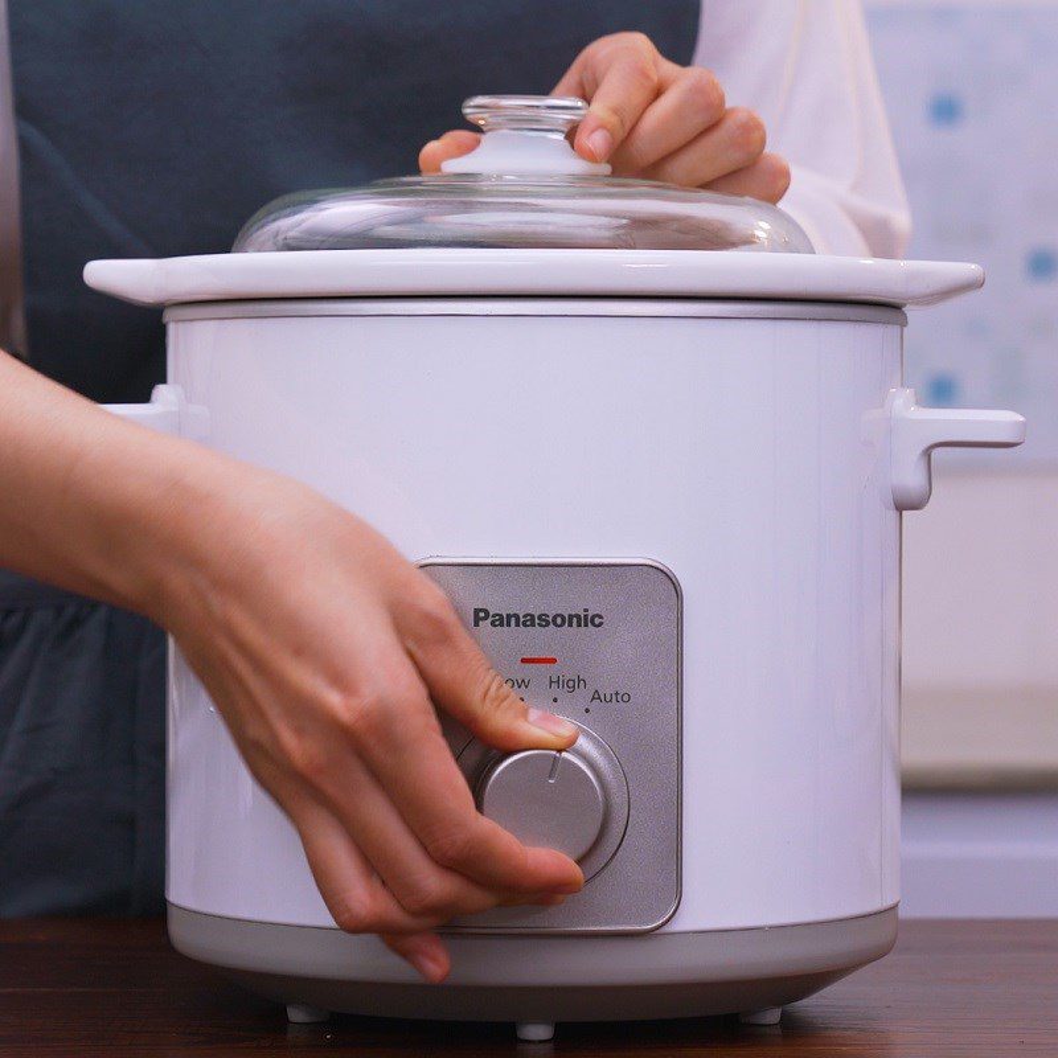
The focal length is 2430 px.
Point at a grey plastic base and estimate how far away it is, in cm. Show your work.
Pixel: (540, 968)
Opposite edges: (169, 936), (878, 958)
Size in the image = sqrt((878 - 169)**2 + (958 - 936)**2) = 709 px
True size ~ 23.6 cm
Distance = focal length * true size / size in the image = 2430 * 23.6 / 709 = 80.9 cm
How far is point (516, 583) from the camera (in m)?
0.790
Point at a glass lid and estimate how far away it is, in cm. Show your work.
Pixel: (523, 199)
Opposite edges: (265, 206), (804, 234)
Size in the image = sqrt((804 - 265)**2 + (234 - 206)**2) = 540 px
True size ~ 19.2 cm
Distance = focal length * true size / size in the image = 2430 * 19.2 / 540 = 86.4 cm
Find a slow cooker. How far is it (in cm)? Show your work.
Pixel: (582, 560)
Opposite edges: (483, 103), (675, 1016)
Size in the image = sqrt((675 - 483)**2 + (1016 - 103)**2) = 933 px
True size ~ 30.9 cm
Distance = focal length * true size / size in the image = 2430 * 30.9 / 933 = 80.5 cm
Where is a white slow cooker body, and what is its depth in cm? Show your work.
Pixel: (597, 484)
Opposite edges: (173, 378), (898, 669)
Size in the image = sqrt((898 - 173)**2 + (669 - 378)**2) = 781 px
True size ~ 25.9 cm
Distance = focal length * true size / size in the image = 2430 * 25.9 / 781 = 80.6 cm
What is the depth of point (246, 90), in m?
1.163
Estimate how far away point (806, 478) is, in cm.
81.6
